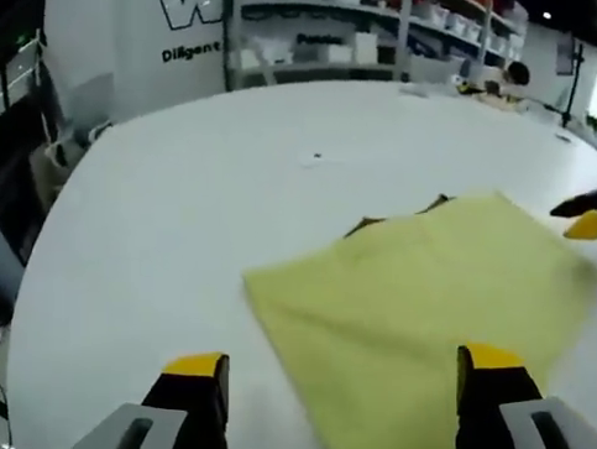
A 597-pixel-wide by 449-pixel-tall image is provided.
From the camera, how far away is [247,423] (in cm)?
12.6

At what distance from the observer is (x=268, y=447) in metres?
0.11

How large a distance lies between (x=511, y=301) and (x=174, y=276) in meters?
0.31

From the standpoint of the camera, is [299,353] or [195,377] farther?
[299,353]

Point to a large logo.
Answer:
(187, 4)

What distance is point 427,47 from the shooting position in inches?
103.96

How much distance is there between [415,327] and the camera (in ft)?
0.55

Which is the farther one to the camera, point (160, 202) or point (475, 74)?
point (475, 74)

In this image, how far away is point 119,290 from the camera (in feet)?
0.67

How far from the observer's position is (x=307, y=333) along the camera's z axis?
16.7 cm

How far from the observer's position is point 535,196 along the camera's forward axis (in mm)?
307

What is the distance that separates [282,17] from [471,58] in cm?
292.5

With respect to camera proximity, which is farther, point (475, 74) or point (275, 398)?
point (475, 74)

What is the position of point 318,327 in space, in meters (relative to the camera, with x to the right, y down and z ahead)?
(0.012, 0.070, 0.171)

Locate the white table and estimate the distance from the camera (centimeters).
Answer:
(181, 208), 29.4 centimeters

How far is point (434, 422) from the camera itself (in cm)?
11.3

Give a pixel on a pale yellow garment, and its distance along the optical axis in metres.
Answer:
(422, 307), 0.178 metres

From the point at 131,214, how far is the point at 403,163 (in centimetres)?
38.8

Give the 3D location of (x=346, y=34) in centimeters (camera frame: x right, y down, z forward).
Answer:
(44.3, -207.6, 227.7)

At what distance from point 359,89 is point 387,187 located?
2.082ft
